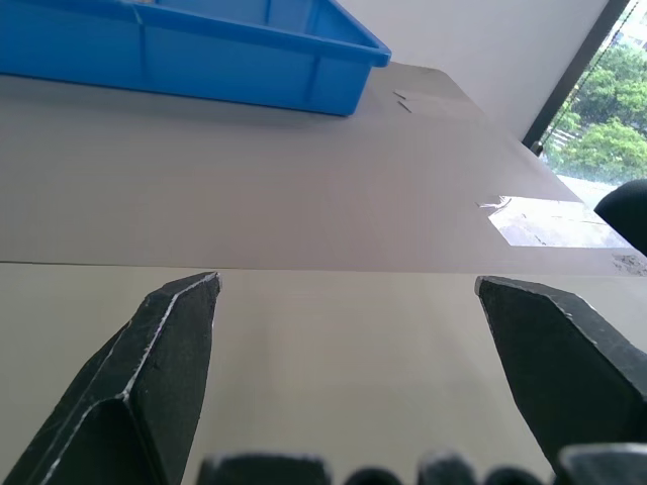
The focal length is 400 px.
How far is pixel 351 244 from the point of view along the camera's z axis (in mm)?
227

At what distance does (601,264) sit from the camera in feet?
0.93

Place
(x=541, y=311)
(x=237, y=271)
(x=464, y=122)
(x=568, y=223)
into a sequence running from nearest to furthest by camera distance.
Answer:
(x=541, y=311) → (x=237, y=271) → (x=568, y=223) → (x=464, y=122)

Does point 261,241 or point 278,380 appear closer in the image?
point 278,380

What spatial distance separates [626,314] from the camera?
0.24 metres

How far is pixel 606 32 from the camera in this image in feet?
3.29

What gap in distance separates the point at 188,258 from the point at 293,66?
0.19 m

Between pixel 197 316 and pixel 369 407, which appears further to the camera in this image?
pixel 369 407

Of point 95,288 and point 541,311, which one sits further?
point 95,288

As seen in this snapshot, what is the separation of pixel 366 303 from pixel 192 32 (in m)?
0.21

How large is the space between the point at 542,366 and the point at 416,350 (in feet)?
0.32

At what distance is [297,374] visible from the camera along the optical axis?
148 mm

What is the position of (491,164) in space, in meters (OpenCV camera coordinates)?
(0.161, -0.075, 0.377)

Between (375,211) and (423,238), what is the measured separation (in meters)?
0.04

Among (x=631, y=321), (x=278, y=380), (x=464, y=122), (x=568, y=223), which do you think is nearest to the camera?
(x=278, y=380)

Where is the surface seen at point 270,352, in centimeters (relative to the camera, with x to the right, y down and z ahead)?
(-1.9, 4.1, 15.3)

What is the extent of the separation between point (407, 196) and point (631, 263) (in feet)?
0.57

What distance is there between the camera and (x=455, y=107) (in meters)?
0.49

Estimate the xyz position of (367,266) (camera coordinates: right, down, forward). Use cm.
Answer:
(2.5, 1.2, 21.6)

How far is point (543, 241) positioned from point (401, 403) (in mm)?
201

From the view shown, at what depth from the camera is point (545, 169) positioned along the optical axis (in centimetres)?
40.3

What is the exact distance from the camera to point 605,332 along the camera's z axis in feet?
0.22

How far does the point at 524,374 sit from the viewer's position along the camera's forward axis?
0.08 m
